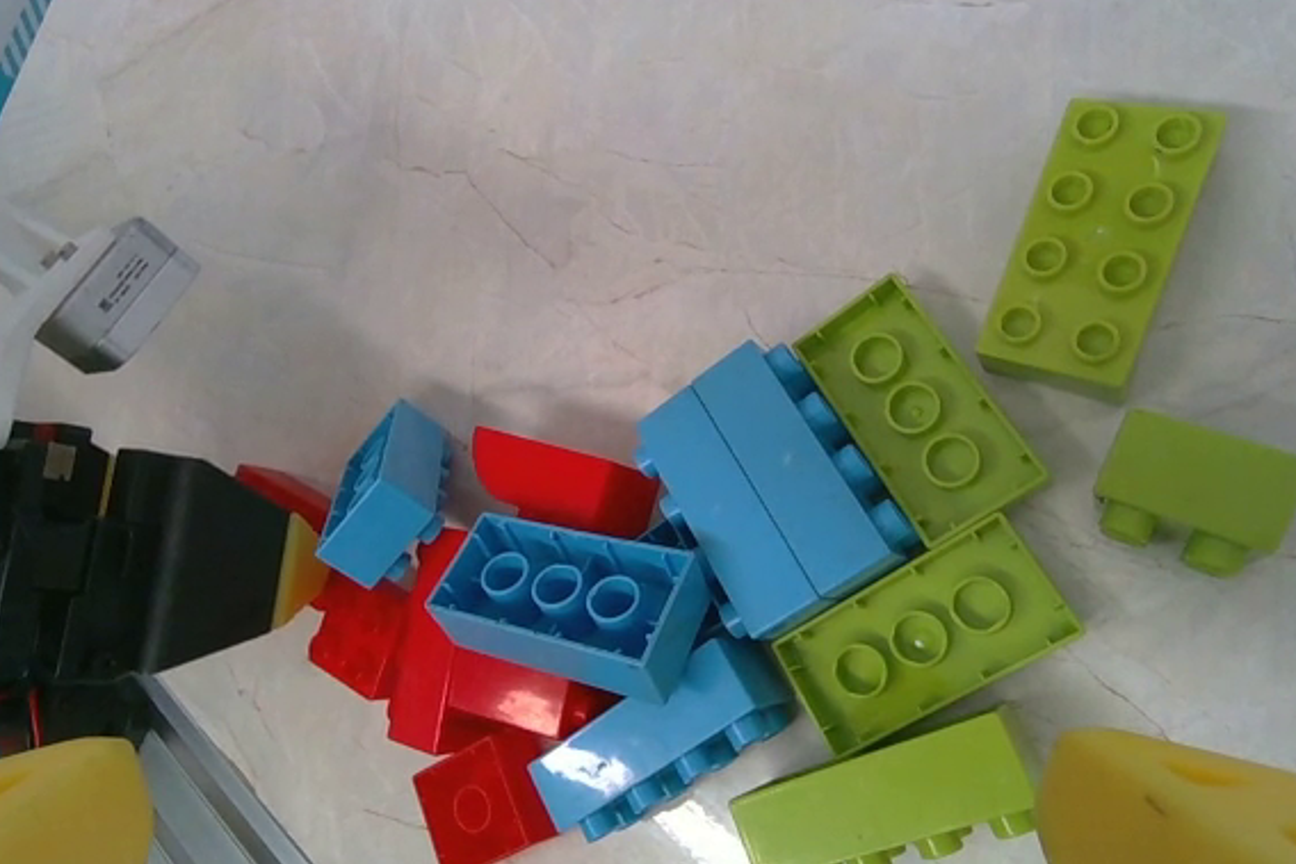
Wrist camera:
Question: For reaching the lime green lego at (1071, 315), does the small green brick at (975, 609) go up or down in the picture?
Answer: up

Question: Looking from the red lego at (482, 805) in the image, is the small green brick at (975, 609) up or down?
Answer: up

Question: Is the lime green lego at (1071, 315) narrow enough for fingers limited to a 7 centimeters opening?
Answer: Yes

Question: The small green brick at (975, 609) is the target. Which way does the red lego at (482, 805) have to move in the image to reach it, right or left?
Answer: right

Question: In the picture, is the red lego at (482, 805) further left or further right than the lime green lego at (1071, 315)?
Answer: left

